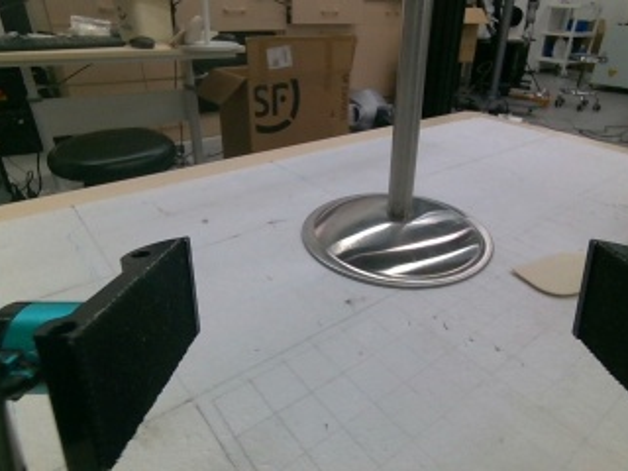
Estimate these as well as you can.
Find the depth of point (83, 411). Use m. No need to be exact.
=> 0.06 m
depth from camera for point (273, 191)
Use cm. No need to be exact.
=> 43 cm
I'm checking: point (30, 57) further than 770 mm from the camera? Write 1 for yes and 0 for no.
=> 1
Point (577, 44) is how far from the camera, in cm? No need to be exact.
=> 392 cm
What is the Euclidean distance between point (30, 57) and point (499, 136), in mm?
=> 1304 mm
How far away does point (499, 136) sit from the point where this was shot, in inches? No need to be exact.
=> 25 in
